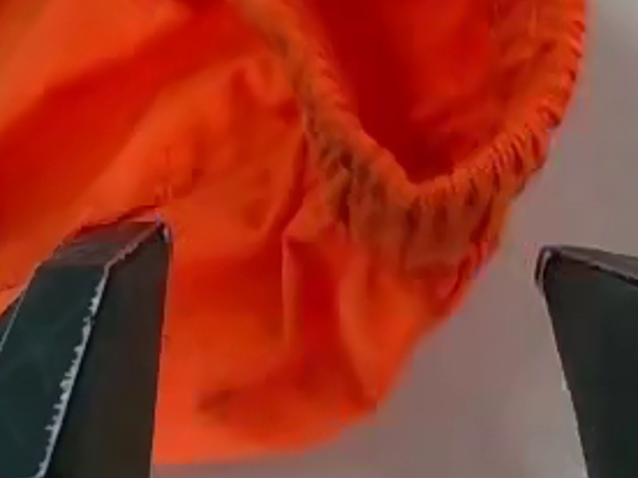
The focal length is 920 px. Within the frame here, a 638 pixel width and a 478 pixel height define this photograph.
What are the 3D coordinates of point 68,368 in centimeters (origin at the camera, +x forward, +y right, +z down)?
(6.6, -1.8, 0.9)

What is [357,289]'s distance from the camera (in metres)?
0.13

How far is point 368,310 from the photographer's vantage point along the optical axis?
135 millimetres

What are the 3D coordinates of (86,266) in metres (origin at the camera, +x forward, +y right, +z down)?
(0.077, -0.020, 0.002)

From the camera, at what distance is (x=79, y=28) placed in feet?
0.76

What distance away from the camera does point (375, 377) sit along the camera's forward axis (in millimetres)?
139

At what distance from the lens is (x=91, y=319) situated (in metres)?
0.07

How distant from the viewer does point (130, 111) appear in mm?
231

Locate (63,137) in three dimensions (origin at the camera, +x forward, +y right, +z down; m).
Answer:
(0.235, -0.067, -0.027)

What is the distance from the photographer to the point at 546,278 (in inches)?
4.23

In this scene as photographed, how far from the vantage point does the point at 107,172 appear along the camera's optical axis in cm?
22.1

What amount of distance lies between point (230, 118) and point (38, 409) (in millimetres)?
148

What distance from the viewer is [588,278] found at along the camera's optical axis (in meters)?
0.09
